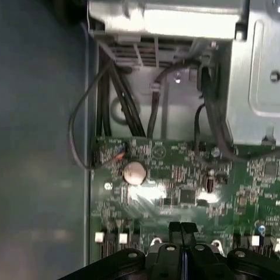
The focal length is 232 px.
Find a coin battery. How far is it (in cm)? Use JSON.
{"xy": [135, 172], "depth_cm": 20.4}
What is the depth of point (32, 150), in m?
0.116
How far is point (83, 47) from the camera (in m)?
0.178
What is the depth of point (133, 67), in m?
0.211
